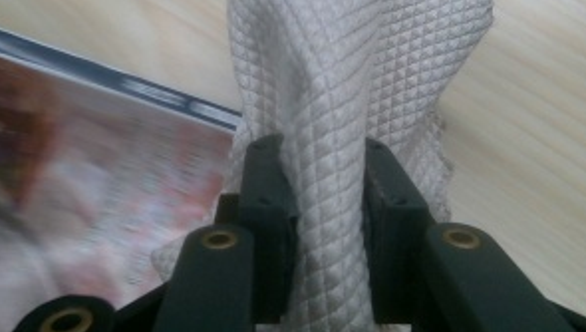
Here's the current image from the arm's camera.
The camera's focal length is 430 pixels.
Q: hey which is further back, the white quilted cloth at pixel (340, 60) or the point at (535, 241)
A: the point at (535, 241)
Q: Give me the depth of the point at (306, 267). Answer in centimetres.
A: ~7.8 cm
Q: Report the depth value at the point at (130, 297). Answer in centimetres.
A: ~12.8 cm
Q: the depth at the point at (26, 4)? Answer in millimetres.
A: ~178 mm
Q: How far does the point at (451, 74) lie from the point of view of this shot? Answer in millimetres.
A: ~126 mm
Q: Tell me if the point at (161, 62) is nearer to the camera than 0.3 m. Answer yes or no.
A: yes
